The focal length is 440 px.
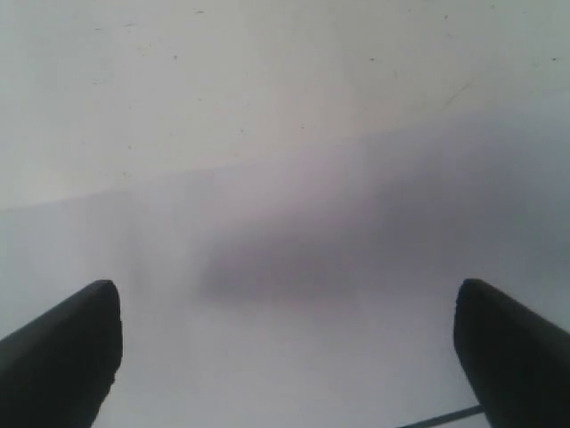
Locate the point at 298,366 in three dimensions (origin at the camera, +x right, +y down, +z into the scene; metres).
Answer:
(0.005, 0.060, 0.153)

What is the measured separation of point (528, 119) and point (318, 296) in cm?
9.7

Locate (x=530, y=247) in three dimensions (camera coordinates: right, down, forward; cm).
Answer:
(8.9, 1.9, 15.9)

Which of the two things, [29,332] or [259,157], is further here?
[259,157]

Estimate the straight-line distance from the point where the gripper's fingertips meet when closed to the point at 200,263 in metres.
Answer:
0.043

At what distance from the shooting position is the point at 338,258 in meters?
0.154

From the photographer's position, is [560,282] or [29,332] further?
[560,282]

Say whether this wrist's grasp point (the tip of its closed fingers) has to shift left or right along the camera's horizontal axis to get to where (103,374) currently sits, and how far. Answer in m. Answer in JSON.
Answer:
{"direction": "left", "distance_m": 0.046}

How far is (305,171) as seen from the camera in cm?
15.3

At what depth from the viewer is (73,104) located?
5.64 inches

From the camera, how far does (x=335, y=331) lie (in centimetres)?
15.4

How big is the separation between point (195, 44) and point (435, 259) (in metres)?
0.111

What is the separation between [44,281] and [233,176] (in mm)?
70

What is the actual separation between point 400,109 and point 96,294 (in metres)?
0.111

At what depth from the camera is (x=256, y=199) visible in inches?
6.00

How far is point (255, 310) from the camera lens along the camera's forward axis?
152 mm

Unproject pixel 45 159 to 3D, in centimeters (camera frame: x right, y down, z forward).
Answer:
(-7.7, -1.1, 14.4)

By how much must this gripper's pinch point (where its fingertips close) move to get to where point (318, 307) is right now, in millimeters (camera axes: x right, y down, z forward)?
(11, 8, 34)

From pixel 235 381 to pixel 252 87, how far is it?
100 millimetres

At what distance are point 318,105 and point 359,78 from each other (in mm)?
17

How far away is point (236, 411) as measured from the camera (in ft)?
0.496

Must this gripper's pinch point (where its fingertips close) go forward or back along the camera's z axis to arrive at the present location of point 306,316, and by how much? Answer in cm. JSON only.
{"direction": "forward", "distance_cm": 3.4}

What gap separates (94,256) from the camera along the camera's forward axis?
14.7 centimetres

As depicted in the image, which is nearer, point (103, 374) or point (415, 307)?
point (103, 374)

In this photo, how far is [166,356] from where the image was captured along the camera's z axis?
0.491 feet
